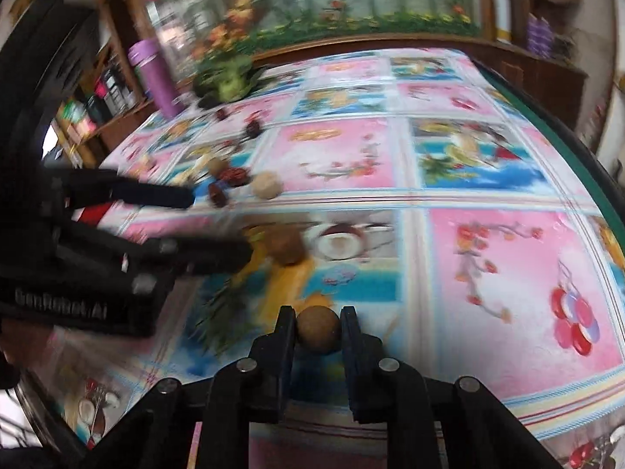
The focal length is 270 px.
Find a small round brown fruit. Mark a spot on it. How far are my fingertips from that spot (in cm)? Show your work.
Where the fingertips would meet: at (319, 318), depth ~ 12.9 cm
Small round brown fruit: at (319, 330), depth ~ 10.5 cm
Forward = object depth - fingertip depth = 10.5 - 12.9 = -2.4 cm
Right of the fingertips ~ 0.0 cm
Down from the fingertips ~ -0.2 cm
Straight-line distance = sqrt(forward**2 + right**2 + down**2) = sqrt((-2.4)**2 + 0.0**2 + (-0.2)**2) = 2.4 cm
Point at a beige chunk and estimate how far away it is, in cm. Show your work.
Location: (266, 185)
Edge pixels: (252, 192), (279, 178)
Size in pixels = sqrt((279 - 252)**2 + (192 - 178)**2) = 30 px
Physical size ~ 2.4 cm
Depth = focal length * physical size / size in pixels = 270 * 2.4 / 30 = 21.6 cm
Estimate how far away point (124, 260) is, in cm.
8.1
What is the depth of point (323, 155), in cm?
23.6
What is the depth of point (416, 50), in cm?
43.2
